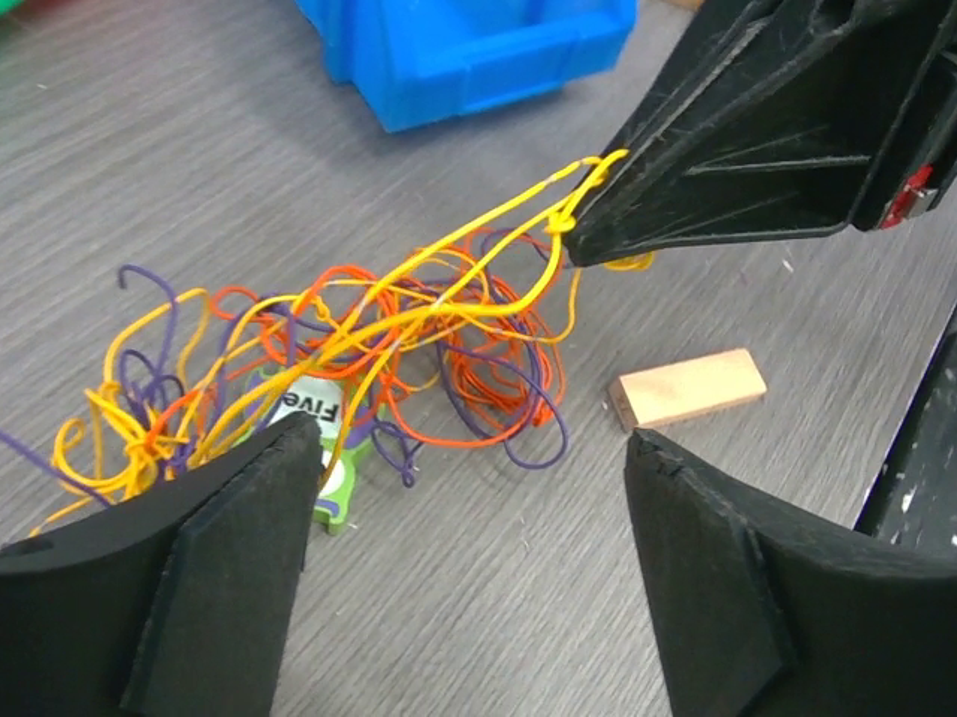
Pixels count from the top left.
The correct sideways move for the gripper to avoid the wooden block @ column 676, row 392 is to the left.
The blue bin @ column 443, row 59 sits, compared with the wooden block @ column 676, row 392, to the left in the photo.
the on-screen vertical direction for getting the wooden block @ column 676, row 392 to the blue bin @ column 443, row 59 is up
